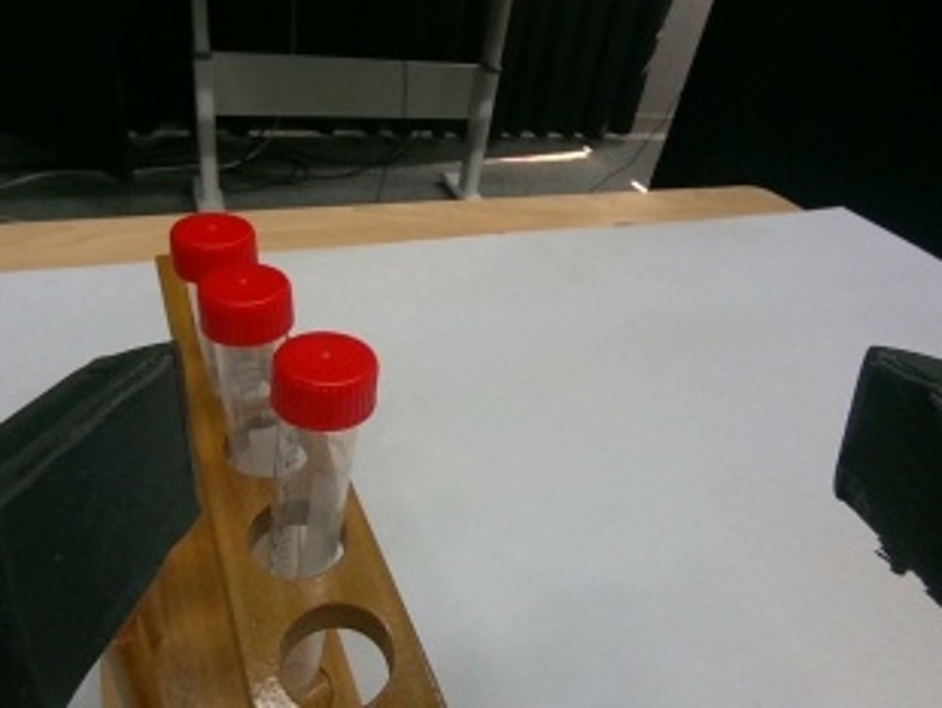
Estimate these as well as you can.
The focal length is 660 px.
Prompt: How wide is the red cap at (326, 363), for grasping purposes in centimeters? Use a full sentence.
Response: A grasp on the red cap at (326, 363) requires a jaw opening of about 2.0 centimetres.

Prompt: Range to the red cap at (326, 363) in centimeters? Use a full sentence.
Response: The red cap at (326, 363) is at a depth of 12.9 centimetres.

